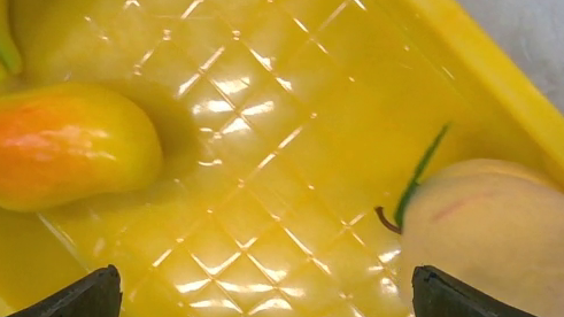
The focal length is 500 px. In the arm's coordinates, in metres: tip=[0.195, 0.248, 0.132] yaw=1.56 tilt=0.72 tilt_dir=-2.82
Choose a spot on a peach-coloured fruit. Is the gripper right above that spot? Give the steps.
Peach-coloured fruit: pixel (54, 145)
Where the gripper would land: (331, 222)
Offset right in the image: about -0.119 m
Offset up in the image: about 0.042 m
Image right, in the arm's axes = (cos(yaw), sin(yaw)) = (cos(1.56), sin(1.56)) = (0.011, 1.000)
Image up, in the arm's axes = (-sin(yaw), cos(yaw)) = (-1.000, 0.011)
Move = offset right * image right + offset up * image up = -0.119 * (0.011, 1.000) + 0.042 * (-1.000, 0.011) = (-0.043, -0.119) m
Target = tip + move = (0.195, 0.248) + (-0.043, -0.119) = (0.152, 0.129) m
Length of the move = sqrt((-0.043)^2 + (-0.119)^2) = 0.127 m
Lined up (within 0.02 m)? 0.127 >= 0.02, so no
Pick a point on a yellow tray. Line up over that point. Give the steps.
Yellow tray: pixel (298, 55)
Where the gripper would land: (331, 222)
Offset right in the image: about -0.016 m
Offset up in the image: about 0.084 m
Image right, in the arm's axes = (cos(yaw), sin(yaw)) = (cos(1.56), sin(1.56)) = (0.011, 1.000)
Image up, in the arm's axes = (-sin(yaw), cos(yaw)) = (-1.000, 0.011)
Move = offset right * image right + offset up * image up = -0.016 * (0.011, 1.000) + 0.084 * (-1.000, 0.011) = (-0.084, -0.015) m
Target = tip + move = (0.195, 0.248) + (-0.084, -0.015) = (0.111, 0.233) m
Length of the move = sqrt((-0.084)^2 + (-0.015)^2) = 0.085 m
Lined up already (within 0.02 m)? 0.085 >= 0.02, so no
